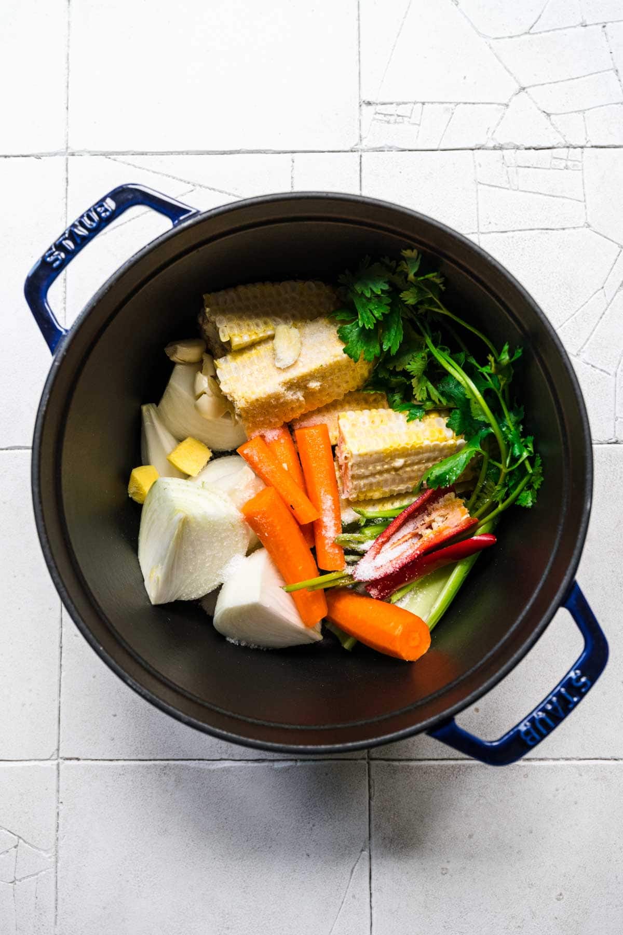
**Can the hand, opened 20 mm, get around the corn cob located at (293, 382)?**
No

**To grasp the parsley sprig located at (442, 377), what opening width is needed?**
I'd estimate 65 mm.

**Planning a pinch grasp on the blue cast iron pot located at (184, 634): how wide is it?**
About 263 mm across.

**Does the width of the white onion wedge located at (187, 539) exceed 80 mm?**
No

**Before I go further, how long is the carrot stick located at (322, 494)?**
About 73 mm, I think.

